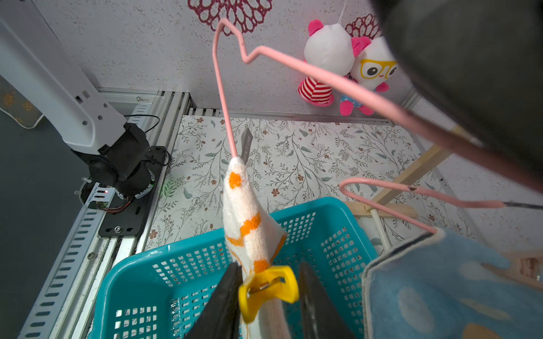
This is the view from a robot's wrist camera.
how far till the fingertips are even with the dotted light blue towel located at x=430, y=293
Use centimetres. 9 centimetres
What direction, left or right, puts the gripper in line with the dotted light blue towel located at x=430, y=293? right
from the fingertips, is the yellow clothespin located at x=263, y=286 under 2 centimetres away yes
